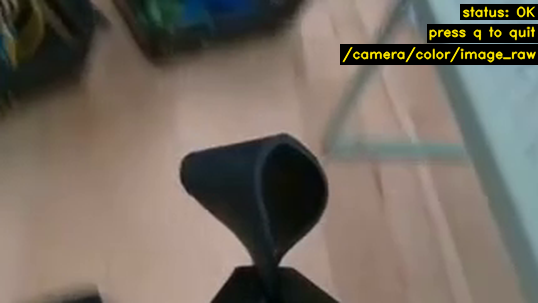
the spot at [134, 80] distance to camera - 15.7 in.
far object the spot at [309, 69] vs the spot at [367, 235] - The spot at [309, 69].
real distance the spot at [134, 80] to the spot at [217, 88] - 2.5 in.
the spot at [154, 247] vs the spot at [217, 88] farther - The spot at [217, 88].
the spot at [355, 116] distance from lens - 17.1 in.
